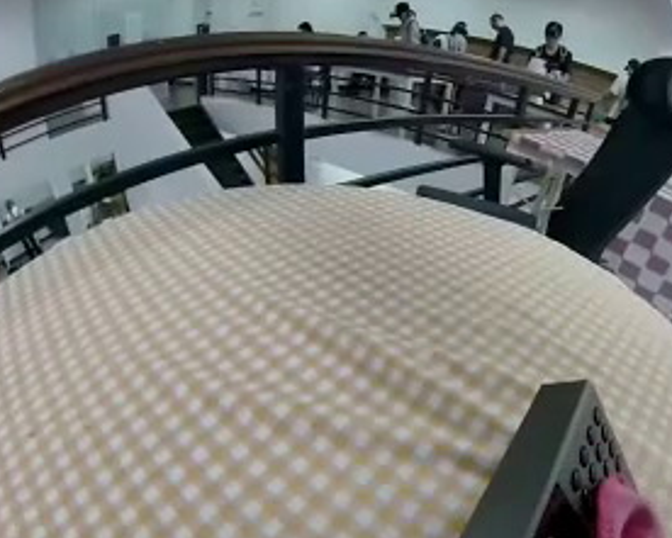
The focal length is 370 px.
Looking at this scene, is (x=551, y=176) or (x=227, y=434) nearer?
(x=227, y=434)

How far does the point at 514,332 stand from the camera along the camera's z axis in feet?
1.121

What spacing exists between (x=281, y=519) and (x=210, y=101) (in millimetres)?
7638

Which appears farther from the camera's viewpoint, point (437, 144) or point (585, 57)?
point (585, 57)

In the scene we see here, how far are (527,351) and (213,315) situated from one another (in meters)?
0.310

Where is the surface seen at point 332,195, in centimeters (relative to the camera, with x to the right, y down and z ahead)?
(-0.8, -11.8, 64.5)

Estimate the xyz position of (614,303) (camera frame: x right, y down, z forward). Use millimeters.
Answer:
(359, 27, 393)

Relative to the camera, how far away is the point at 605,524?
0.090 meters

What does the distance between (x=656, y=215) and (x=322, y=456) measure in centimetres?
137.3

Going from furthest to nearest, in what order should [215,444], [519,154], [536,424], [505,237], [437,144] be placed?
[437,144] → [519,154] → [505,237] → [215,444] → [536,424]

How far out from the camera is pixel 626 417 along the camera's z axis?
23.6 cm

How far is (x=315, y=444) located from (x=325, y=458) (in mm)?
14

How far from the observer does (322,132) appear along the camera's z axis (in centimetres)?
109.2

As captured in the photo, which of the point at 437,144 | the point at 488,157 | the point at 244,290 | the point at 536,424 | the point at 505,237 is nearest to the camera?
the point at 536,424

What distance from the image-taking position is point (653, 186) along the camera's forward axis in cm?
62.5

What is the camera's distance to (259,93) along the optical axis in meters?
6.153

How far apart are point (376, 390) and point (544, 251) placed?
370mm

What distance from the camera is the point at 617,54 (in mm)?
4804

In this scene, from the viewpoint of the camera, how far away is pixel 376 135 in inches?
175.02

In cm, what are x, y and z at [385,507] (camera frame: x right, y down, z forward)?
(2.0, 14.7, 20.2)

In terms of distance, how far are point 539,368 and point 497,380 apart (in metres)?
0.051

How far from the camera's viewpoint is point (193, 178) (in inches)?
155.75

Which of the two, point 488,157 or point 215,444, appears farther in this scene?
point 488,157
